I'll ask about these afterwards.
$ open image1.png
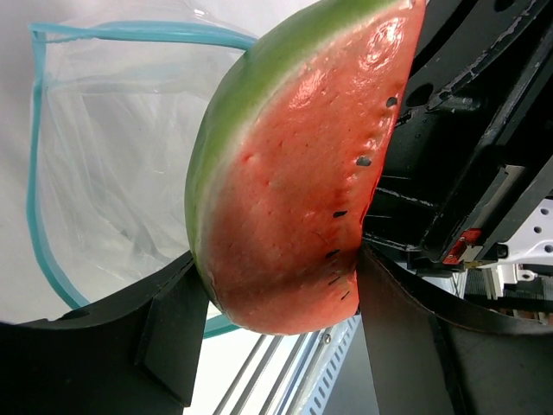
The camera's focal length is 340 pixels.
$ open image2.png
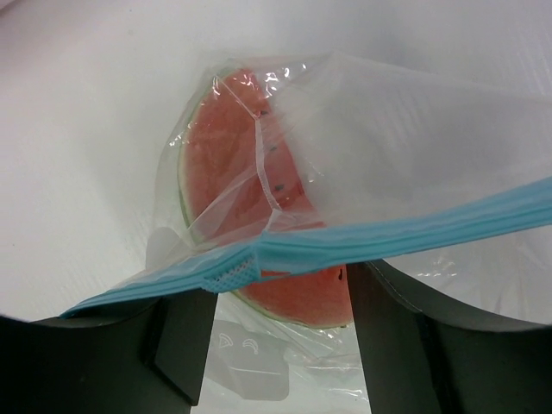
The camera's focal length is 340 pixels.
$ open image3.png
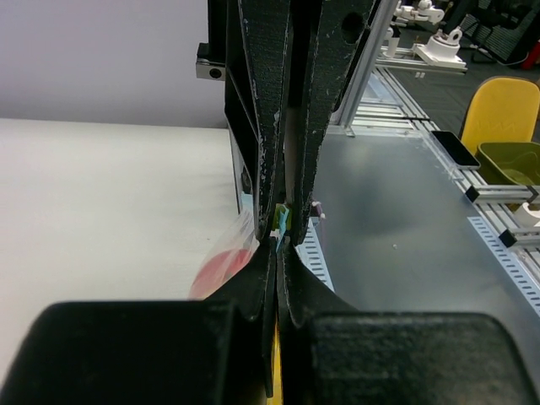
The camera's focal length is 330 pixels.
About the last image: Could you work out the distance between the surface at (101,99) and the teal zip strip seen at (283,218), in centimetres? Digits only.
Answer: 72.1
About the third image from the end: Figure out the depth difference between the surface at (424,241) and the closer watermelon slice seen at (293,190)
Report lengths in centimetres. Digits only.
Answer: 3.6
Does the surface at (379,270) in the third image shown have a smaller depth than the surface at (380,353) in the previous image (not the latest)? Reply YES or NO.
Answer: NO
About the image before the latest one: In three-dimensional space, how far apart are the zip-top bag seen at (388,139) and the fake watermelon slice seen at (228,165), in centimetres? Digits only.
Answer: 8.7
